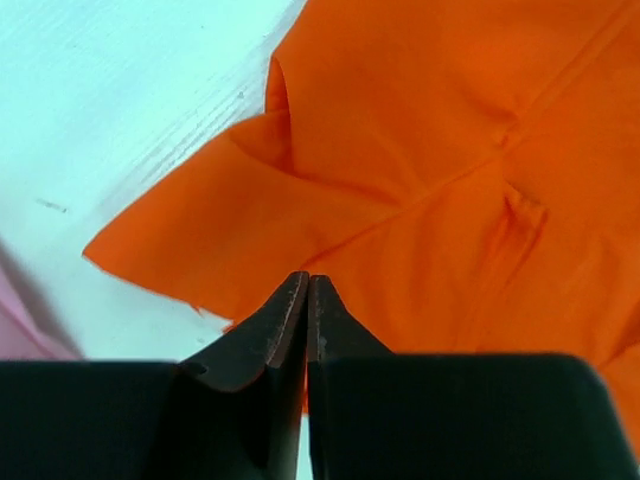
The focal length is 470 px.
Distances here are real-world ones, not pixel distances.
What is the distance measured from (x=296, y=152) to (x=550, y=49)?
0.513ft

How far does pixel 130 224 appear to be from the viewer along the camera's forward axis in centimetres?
24.4

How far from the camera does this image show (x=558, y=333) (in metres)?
0.304

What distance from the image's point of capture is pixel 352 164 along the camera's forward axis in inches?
10.06

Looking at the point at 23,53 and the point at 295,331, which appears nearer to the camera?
the point at 295,331

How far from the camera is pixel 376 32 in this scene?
246 mm

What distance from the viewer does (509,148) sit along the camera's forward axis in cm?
26.6

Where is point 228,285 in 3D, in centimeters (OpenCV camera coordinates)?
(-5.1, 2.5, 25.9)

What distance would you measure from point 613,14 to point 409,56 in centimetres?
12.1

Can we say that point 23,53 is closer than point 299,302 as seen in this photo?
No

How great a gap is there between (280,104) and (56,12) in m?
0.124

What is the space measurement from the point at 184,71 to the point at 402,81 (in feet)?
0.391

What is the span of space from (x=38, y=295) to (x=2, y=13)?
154 mm

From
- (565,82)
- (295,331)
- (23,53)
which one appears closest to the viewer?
(295,331)

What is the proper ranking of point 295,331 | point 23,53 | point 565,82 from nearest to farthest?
1. point 295,331
2. point 23,53
3. point 565,82

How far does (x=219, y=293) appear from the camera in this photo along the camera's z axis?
260 mm

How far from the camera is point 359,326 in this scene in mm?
99

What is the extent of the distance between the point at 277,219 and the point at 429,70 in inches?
4.65

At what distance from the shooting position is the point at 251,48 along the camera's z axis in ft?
0.816

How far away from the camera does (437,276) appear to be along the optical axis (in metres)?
0.275

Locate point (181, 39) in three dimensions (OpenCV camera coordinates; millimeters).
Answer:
(-74, -107, 245)

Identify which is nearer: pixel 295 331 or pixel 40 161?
pixel 295 331

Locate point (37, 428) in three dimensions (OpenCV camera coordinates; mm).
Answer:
(-20, 13, 32)
